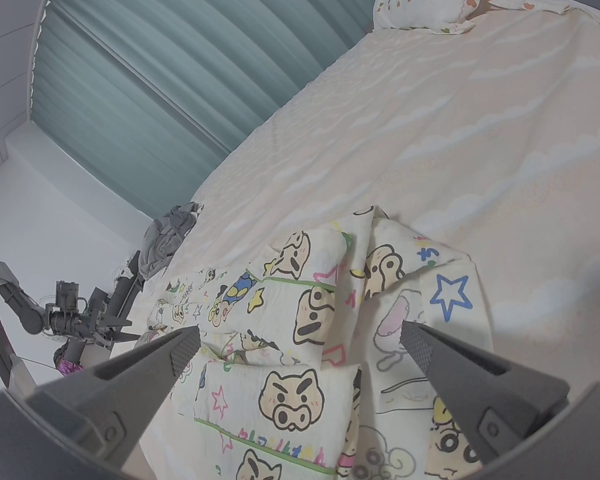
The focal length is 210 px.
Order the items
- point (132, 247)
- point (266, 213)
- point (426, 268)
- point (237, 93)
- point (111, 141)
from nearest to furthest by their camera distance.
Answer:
1. point (426, 268)
2. point (266, 213)
3. point (237, 93)
4. point (111, 141)
5. point (132, 247)

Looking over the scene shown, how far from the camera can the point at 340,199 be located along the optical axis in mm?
220

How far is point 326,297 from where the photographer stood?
0.12 metres

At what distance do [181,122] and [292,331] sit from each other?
188.9cm

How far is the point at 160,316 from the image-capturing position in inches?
14.11

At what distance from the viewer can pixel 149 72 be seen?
3.550ft

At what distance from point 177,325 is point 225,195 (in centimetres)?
46.2

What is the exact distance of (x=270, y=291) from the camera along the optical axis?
0.16m

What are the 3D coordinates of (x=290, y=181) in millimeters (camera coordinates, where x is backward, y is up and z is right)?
(-334, 93, -14)

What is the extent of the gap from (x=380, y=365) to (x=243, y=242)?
271mm

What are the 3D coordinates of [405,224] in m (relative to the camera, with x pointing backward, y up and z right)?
(-0.150, 0.011, 0.079)

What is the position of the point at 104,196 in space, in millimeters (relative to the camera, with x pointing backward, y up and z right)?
(-1994, 497, -2418)

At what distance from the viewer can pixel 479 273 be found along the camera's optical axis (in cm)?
9.8

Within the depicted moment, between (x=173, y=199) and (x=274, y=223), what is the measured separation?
2323 millimetres

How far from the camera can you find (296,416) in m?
0.11

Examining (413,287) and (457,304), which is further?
(413,287)

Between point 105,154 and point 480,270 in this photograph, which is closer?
point 480,270

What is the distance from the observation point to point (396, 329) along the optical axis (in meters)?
0.12

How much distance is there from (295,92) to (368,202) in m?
1.41

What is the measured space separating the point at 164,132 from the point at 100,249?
1647 millimetres

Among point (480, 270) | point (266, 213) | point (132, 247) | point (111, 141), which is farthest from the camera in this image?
point (132, 247)

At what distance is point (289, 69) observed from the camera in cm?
111.9

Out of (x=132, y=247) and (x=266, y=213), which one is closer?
(x=266, y=213)
